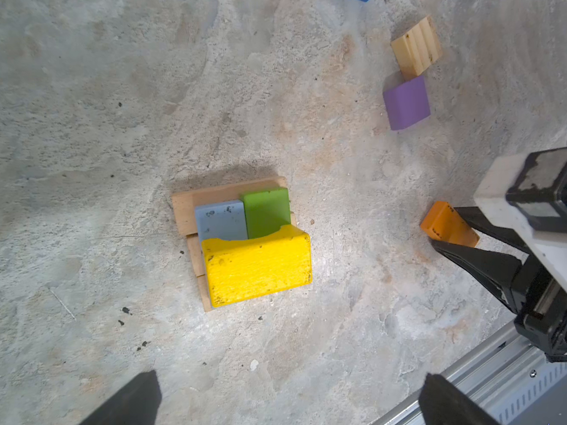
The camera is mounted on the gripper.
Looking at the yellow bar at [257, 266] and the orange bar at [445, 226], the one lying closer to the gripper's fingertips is the yellow bar.
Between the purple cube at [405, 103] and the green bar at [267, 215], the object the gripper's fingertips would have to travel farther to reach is the purple cube.
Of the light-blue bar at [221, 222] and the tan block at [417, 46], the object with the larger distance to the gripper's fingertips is the tan block.
